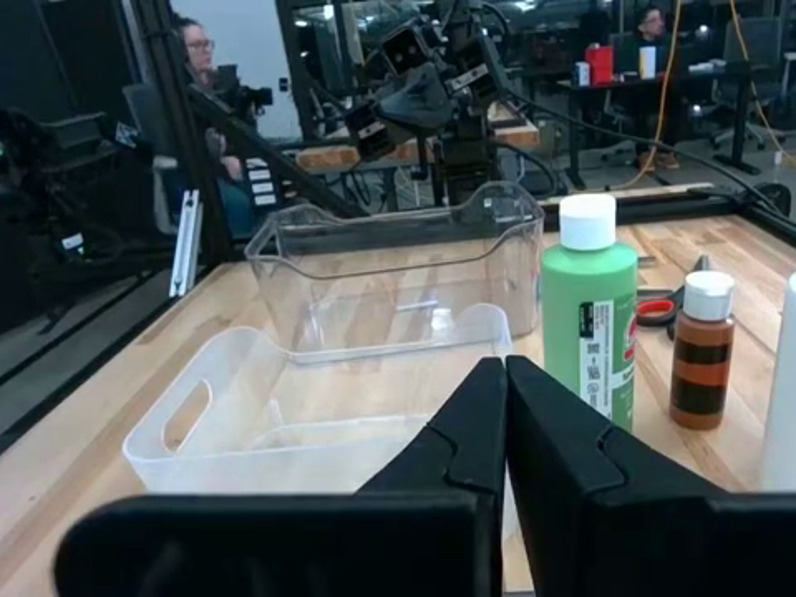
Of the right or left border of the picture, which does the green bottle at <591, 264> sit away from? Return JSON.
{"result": "left"}
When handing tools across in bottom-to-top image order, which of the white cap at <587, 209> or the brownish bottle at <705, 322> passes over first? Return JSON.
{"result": "the brownish bottle"}
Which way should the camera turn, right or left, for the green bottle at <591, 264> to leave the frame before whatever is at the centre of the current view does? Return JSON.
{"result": "left"}
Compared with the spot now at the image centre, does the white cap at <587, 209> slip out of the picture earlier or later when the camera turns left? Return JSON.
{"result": "earlier"}
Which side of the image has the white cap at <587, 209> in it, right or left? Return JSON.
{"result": "right"}
